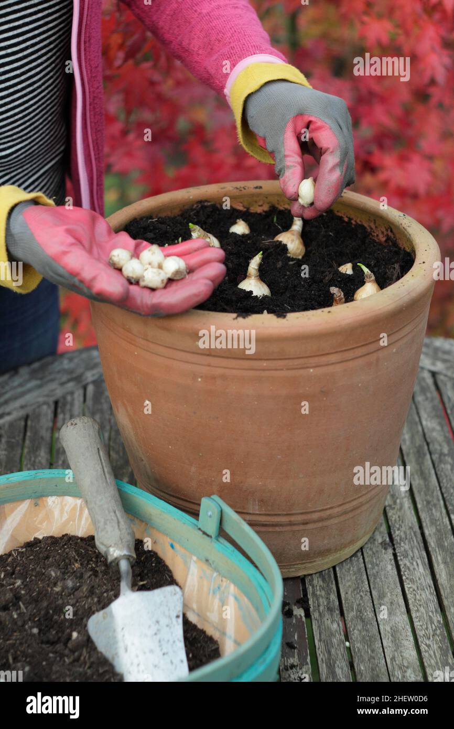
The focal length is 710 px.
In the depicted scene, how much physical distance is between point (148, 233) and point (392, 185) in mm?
919

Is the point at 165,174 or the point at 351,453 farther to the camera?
the point at 165,174

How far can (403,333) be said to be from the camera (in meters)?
0.98

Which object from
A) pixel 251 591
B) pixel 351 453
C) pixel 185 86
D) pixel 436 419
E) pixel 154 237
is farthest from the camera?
pixel 185 86

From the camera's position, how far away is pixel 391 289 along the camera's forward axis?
3.14ft

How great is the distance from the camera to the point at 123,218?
121 centimetres

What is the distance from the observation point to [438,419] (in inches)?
58.4

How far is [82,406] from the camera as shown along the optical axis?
1479 mm

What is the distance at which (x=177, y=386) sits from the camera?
94 cm

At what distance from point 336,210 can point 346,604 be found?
69 centimetres

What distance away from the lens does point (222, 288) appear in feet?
3.42

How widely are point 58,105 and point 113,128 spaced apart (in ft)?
2.37

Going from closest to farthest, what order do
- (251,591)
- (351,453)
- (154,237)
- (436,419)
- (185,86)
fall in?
(251,591), (351,453), (154,237), (436,419), (185,86)

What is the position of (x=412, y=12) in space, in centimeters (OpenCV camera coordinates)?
(42, -80, 161)

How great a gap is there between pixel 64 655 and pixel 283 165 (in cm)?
76

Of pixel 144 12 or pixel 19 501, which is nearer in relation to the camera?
pixel 19 501

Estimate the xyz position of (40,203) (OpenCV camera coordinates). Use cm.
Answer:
(-25, -22, 97)

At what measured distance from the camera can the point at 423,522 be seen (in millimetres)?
1226

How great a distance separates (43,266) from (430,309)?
177 centimetres

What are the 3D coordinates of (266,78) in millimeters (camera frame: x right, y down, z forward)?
(63, -451, 1120)

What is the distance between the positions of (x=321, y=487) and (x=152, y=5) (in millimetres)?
870

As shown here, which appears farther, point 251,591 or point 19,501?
point 19,501

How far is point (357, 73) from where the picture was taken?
1891 millimetres
